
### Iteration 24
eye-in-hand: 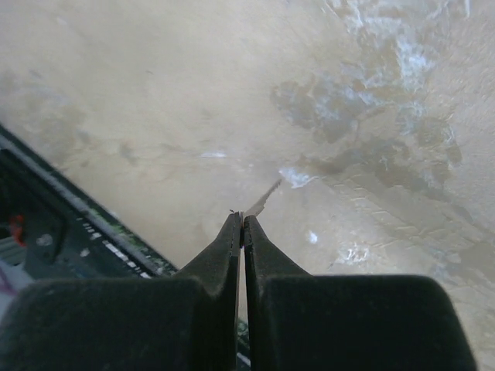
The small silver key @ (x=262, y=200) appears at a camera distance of 240 millimetres.
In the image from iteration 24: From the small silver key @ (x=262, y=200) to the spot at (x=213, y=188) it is 45 millimetres.
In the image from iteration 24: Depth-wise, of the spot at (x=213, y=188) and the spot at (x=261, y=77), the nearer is the spot at (x=261, y=77).

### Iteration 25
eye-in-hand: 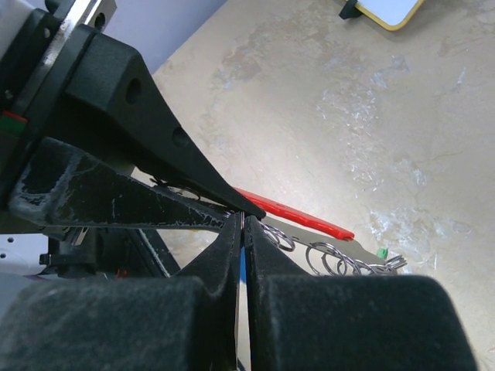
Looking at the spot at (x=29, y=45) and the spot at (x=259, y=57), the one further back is the spot at (x=259, y=57).
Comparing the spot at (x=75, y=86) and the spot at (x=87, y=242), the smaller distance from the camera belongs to the spot at (x=75, y=86).
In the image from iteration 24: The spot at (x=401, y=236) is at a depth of 203 millimetres.

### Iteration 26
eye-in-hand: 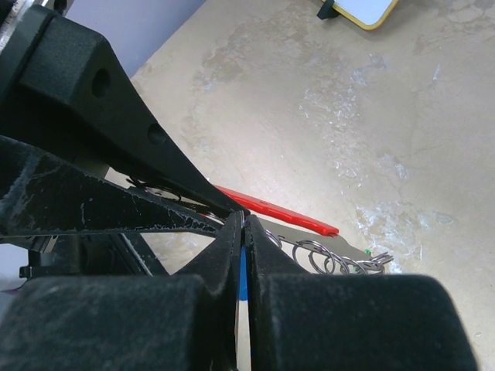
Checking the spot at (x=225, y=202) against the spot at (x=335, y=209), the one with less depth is the spot at (x=225, y=202).

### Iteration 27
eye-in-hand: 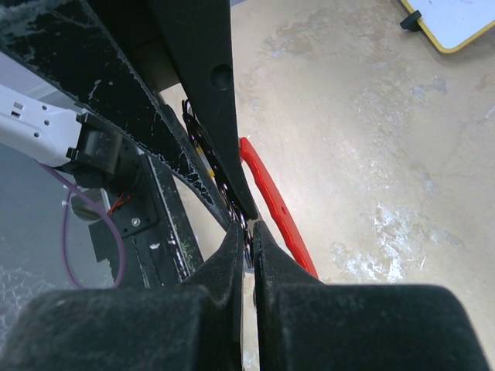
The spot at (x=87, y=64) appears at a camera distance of 75 millimetres.

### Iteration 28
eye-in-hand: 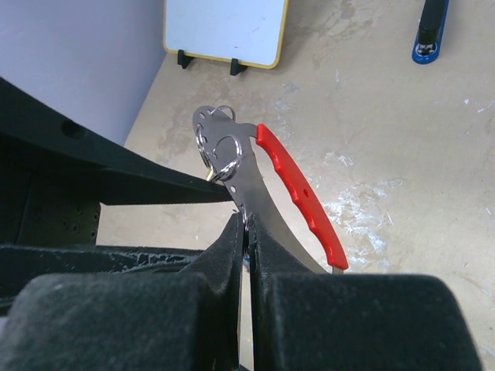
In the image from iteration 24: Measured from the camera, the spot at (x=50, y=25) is 289 millimetres away.
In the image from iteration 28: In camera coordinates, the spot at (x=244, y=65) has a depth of 596 millimetres.
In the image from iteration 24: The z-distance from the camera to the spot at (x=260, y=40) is 212 millimetres.
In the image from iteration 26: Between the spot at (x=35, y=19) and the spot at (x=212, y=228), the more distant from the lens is the spot at (x=212, y=228).
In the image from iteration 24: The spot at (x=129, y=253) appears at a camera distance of 317 millimetres.
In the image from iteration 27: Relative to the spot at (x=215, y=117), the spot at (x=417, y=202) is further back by 326 millimetres.
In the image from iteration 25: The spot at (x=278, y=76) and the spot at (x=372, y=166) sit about 221 millimetres from each other.
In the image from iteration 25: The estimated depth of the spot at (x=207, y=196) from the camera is 148 millimetres.
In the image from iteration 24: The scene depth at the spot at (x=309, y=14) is 195 millimetres.
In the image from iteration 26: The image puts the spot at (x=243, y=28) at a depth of 552 millimetres.
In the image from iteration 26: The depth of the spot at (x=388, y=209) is 403 millimetres.
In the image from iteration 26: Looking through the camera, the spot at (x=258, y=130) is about 489 millimetres away.
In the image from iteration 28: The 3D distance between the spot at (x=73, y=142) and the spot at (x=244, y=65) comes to 529 millimetres.
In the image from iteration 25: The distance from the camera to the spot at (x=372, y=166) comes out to 422 millimetres.
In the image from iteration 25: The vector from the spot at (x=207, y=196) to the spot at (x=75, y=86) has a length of 79 millimetres.
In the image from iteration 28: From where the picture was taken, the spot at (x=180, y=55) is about 647 millimetres away.
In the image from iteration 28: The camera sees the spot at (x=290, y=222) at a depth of 481 millimetres.
